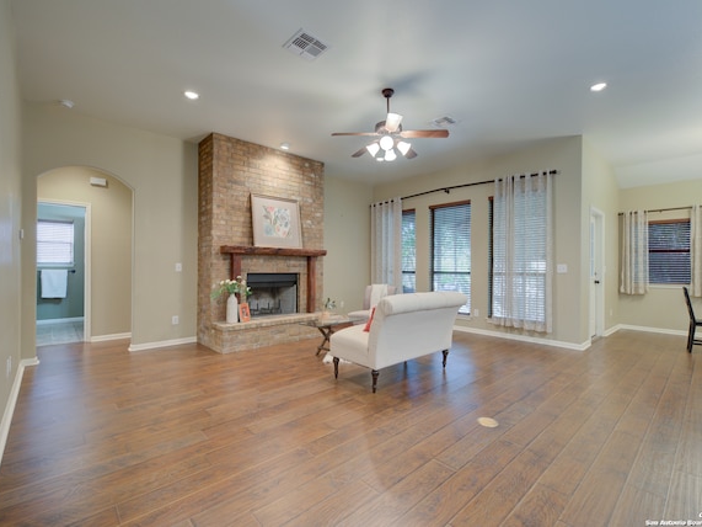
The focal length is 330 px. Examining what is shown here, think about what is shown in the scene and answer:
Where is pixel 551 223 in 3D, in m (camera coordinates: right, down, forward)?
(2.98, -0.60, 4.78)

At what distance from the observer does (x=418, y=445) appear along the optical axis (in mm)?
2132

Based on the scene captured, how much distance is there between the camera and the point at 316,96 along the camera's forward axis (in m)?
3.62

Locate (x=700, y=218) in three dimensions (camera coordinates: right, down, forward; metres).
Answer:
(5.88, -0.76, 5.36)

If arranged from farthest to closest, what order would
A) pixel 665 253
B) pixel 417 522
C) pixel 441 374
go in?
pixel 665 253
pixel 441 374
pixel 417 522

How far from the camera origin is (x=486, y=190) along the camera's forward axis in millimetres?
5597

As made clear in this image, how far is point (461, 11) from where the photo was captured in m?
2.35

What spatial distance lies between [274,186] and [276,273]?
4.66 ft

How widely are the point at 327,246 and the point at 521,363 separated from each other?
4.07 metres

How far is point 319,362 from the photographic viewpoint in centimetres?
397

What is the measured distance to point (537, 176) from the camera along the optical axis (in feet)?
16.1

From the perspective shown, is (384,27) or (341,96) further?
(341,96)

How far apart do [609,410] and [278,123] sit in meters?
4.66

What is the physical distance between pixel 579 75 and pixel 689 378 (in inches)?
132

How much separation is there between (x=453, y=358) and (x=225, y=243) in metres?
3.55

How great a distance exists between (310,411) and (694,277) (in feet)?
22.4

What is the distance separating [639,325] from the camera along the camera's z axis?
604 centimetres

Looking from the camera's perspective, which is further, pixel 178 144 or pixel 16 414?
pixel 178 144

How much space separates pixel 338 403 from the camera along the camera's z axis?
2.79 meters

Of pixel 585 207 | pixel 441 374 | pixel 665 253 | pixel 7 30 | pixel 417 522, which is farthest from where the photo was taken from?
pixel 665 253

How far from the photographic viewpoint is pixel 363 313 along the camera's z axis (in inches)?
207

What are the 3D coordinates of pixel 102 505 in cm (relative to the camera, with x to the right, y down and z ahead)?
(-120, 117, 161)

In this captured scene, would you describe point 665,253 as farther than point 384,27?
Yes
